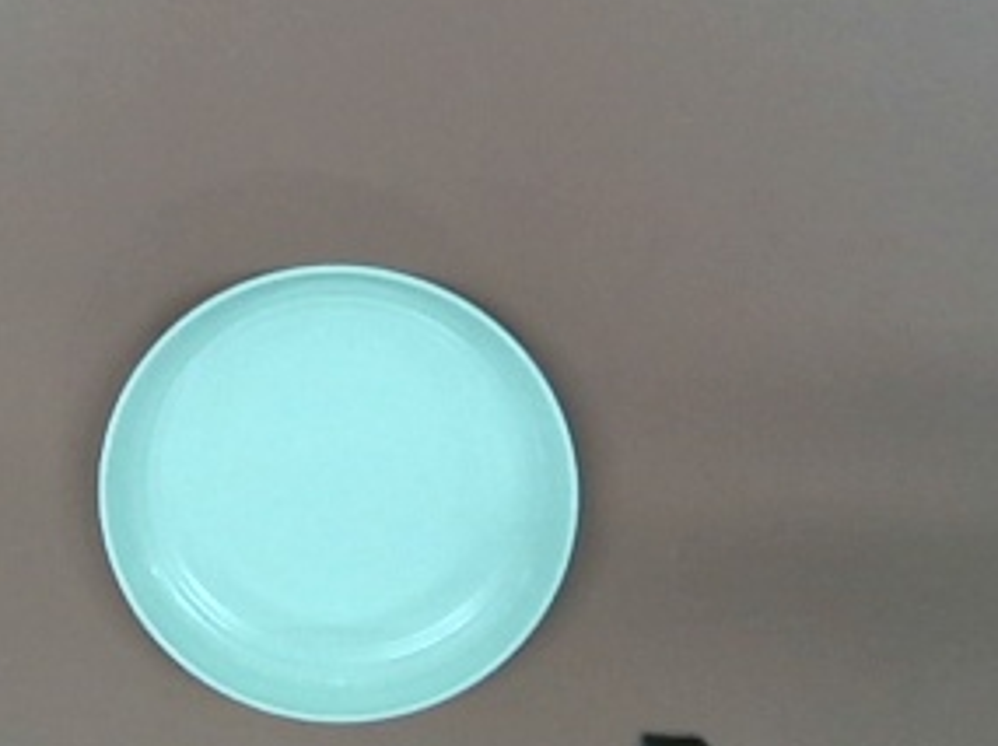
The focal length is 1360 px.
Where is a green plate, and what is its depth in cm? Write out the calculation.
Location: (337, 495)
Edges: (99, 495), (579, 495)
Apparent span = 579 - 99 = 480 px
Real span ~ 20.0 cm
Distance from the camera = focal length * real span / apparent span = 1360 * 20.0 / 480 = 56.7 cm
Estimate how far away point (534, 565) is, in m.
0.569
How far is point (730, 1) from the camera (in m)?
0.546
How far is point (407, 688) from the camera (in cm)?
58.2
